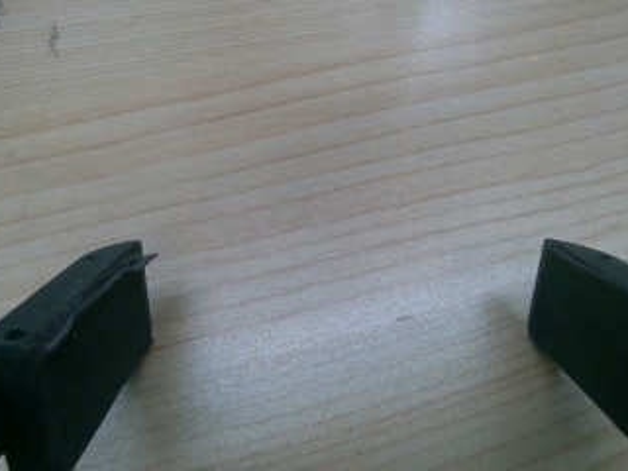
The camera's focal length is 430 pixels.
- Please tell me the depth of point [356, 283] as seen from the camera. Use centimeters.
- 10.8 cm
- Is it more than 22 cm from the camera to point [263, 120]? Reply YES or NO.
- NO
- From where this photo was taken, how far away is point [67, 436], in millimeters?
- 60 mm
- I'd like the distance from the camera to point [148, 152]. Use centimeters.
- 12.4 cm
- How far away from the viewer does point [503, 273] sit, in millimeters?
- 111 mm
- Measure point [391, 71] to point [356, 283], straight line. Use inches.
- 2.9 in
